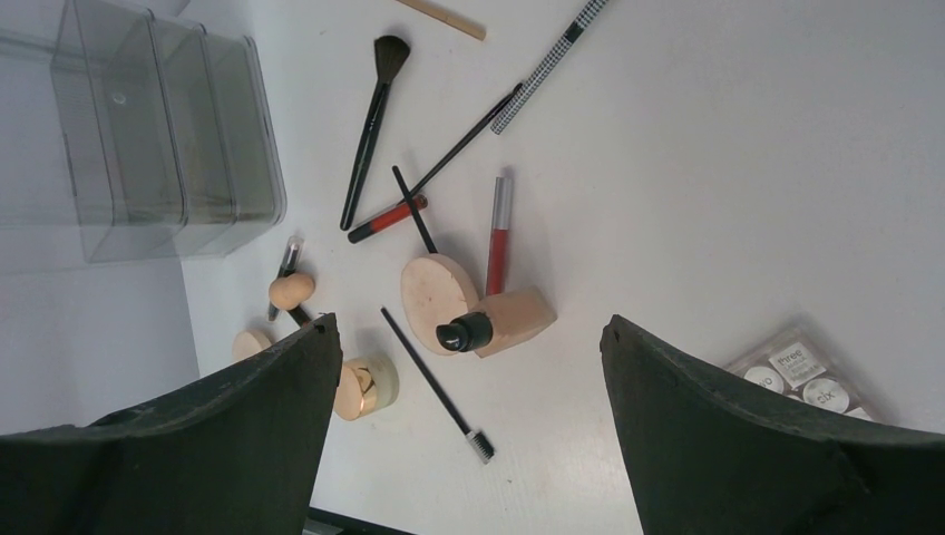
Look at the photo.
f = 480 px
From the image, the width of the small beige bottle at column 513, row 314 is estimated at 3.6 cm.
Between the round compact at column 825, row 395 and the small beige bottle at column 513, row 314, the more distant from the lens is the small beige bottle.
